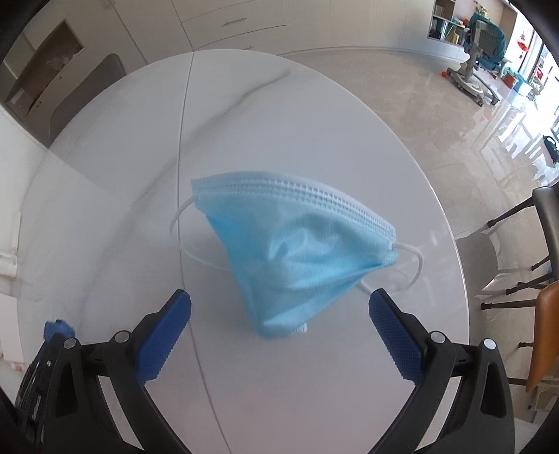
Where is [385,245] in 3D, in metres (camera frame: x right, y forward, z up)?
(0.059, 0.109, -0.010)

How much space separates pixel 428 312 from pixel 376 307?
0.09 meters

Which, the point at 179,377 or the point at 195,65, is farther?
the point at 195,65

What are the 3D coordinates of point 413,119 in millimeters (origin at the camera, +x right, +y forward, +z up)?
(896, 1121, 727)

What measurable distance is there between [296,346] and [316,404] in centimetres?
5.4

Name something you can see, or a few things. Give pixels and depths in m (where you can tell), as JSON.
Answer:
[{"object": "orange chair", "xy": [544, 333]}, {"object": "dark chair", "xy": [548, 220]}, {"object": "light blue face mask", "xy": [298, 259], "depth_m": 0.082}]

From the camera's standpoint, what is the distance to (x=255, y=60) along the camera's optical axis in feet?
0.91

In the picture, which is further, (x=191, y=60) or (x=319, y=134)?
(x=191, y=60)

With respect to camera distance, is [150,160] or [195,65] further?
[195,65]

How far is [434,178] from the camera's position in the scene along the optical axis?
968 millimetres

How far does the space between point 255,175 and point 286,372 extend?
13.9cm

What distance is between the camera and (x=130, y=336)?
60 millimetres

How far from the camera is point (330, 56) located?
4.762 ft

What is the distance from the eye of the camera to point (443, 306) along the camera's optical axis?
132 mm

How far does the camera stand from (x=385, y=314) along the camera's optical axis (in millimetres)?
86

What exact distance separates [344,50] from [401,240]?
2210 mm

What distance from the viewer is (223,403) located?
0.425ft

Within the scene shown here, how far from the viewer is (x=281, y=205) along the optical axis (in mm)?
79
